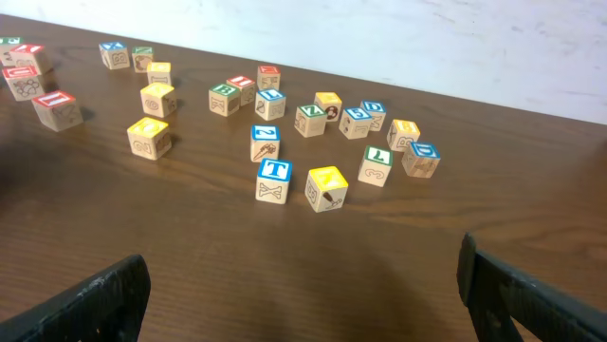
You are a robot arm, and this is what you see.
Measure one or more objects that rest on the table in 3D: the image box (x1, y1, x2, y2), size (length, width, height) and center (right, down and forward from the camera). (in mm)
1. wooden alphabet block: [255, 158, 292, 204]; [30, 26, 33]; [-28, 11, 297] mm
2. wooden alphabet block: [305, 166, 348, 213]; [30, 30, 31]; [20, 19, 299] mm

